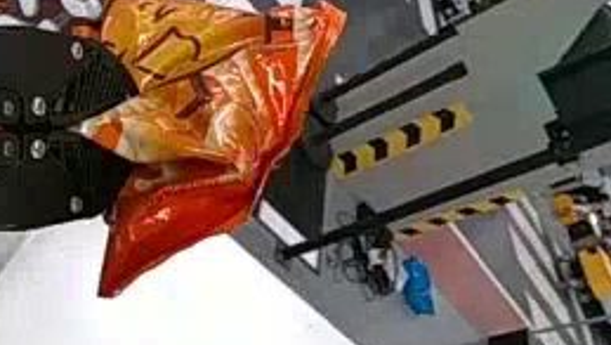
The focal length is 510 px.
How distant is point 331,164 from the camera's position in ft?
9.445

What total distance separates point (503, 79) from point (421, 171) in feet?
2.135

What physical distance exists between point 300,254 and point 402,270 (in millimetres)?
1080

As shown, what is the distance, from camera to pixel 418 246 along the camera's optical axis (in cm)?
359.8

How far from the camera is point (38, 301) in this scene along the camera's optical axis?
0.474 m

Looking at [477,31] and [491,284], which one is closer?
[477,31]

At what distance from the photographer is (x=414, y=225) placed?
308.2 cm

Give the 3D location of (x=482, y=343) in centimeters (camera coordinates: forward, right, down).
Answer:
(394.9, 132.1, 127.2)

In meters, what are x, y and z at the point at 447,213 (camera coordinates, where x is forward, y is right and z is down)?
(2.985, 0.813, 0.233)

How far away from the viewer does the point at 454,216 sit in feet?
9.844

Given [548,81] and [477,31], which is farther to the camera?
[477,31]

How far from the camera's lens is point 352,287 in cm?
261.8

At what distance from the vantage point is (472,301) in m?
4.130

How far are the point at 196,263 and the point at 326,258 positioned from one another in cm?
188.4

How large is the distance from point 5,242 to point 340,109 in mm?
2906

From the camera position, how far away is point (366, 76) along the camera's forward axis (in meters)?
2.891

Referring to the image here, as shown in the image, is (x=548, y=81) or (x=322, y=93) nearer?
(x=548, y=81)

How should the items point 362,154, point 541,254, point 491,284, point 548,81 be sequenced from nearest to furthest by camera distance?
point 548,81 → point 362,154 → point 491,284 → point 541,254

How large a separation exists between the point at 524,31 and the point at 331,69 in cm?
128.9

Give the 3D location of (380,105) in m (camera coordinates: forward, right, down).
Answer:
(2.528, 0.373, -0.337)

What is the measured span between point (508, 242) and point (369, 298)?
157.42 inches

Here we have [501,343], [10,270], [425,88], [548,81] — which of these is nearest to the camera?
[10,270]

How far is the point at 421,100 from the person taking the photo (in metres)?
2.756
